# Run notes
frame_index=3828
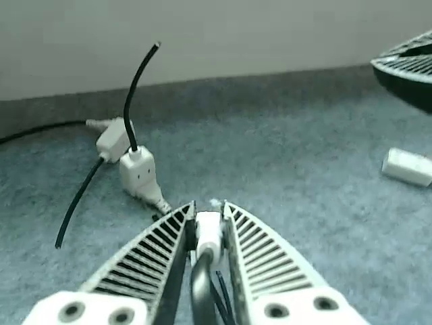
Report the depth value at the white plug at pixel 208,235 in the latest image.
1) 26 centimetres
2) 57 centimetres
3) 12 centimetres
3) 12 centimetres

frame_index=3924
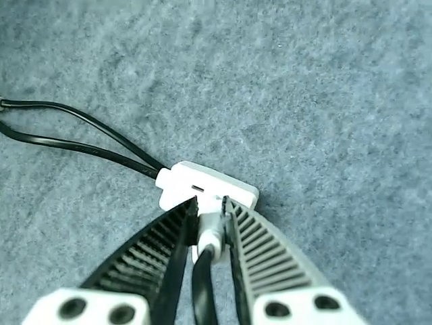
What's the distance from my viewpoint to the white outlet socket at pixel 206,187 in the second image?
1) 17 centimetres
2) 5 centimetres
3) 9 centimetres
1) 17 centimetres

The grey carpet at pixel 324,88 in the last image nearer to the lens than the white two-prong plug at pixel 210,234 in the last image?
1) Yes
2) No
2) No

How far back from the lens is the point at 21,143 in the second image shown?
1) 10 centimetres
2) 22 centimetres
2) 22 centimetres

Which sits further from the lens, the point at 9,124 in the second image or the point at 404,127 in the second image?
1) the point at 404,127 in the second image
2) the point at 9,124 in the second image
2) the point at 9,124 in the second image

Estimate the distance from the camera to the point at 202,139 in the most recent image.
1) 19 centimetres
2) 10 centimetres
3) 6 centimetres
1) 19 centimetres

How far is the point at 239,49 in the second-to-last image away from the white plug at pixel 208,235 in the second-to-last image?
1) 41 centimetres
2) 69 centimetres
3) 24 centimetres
1) 41 centimetres

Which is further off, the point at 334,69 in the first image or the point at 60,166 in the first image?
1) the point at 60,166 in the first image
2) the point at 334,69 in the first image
2) the point at 334,69 in the first image

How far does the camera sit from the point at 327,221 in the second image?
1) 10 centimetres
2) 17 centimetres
2) 17 centimetres

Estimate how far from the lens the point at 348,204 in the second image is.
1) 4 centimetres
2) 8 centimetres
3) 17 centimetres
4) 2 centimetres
3) 17 centimetres

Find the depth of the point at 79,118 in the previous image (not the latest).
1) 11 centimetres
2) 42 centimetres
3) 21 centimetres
2) 42 centimetres

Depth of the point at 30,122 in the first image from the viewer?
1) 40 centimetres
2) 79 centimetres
1) 40 centimetres

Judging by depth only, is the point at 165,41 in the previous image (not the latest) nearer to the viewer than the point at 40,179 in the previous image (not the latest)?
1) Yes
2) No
2) No

